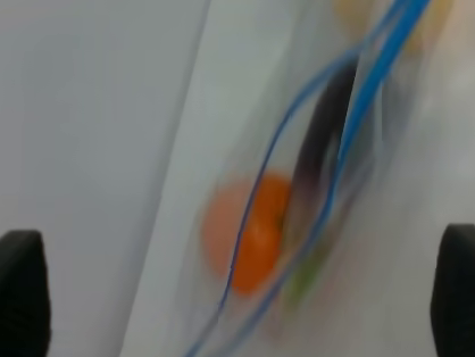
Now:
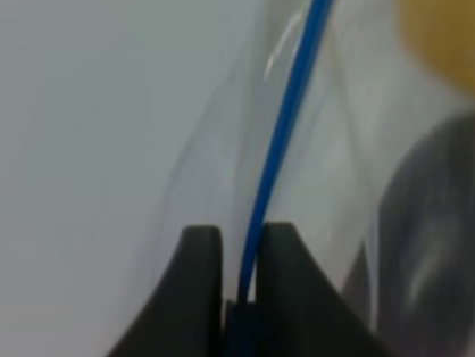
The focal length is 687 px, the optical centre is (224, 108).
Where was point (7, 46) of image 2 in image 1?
out of view
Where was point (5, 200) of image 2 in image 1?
[11, 104]
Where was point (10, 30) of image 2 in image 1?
out of view
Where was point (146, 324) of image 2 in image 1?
on the gripper
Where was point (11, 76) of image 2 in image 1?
[19, 4]
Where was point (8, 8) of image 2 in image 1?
out of view
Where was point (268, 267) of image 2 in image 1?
on the gripper
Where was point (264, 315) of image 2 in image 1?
on the gripper
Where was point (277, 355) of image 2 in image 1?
on the gripper
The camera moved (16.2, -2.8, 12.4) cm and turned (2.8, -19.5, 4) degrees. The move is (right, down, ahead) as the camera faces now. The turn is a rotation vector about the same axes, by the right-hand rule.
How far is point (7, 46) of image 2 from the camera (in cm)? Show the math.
In image 1: out of view, so can't triangulate
Depth ≈ 44.5 cm
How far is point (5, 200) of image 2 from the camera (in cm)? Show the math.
In image 1: (11, 104)
Lens distortion: small
With the camera's turn undone = (11, 104) rotated by (-2.8, 19.5, -4) degrees = (252, 144)
Disparity in x = 252 − 5 = 247 px
Pixels from centre = 252 − 224 = 28 px
Depth = (focal length × move right − pixels from centre × move ahead) ÷ disparity = (687 × 16.2 − 28 × 12.4) ÷ 247 = (11129.4 − 347.2) ÷ 247 = 10782.2 ÷ 247 = 43.7 cm
